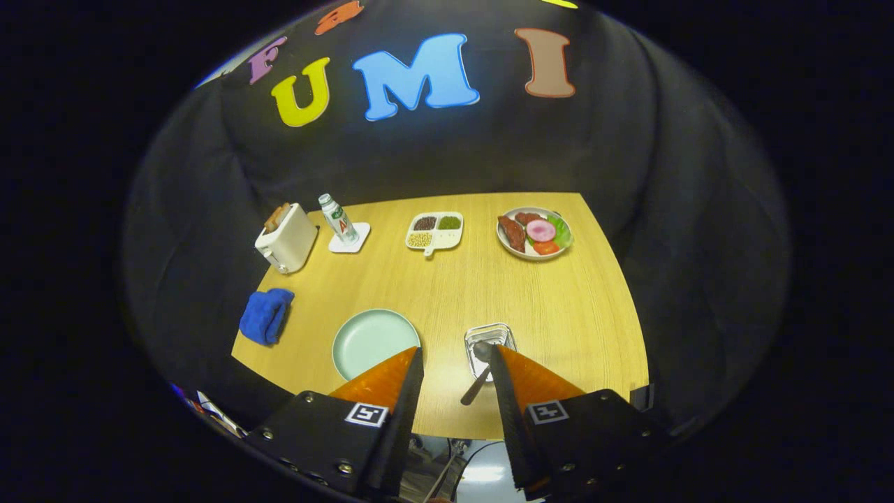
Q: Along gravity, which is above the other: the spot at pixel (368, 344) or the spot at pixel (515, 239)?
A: Of the spot at pixel (368, 344) and the spot at pixel (515, 239), the spot at pixel (515, 239) is higher.
